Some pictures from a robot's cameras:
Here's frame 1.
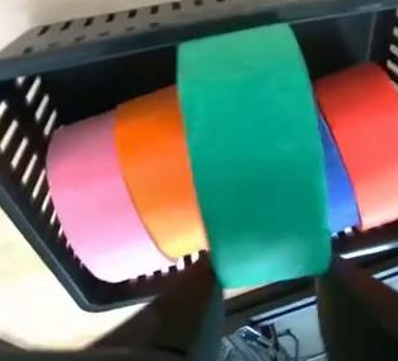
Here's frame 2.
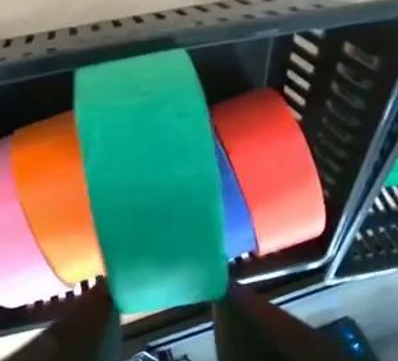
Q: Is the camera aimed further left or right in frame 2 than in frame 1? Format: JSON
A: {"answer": "right"}
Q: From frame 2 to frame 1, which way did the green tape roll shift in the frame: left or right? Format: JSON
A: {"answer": "right"}
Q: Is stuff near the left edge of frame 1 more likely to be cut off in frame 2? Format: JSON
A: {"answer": "yes"}
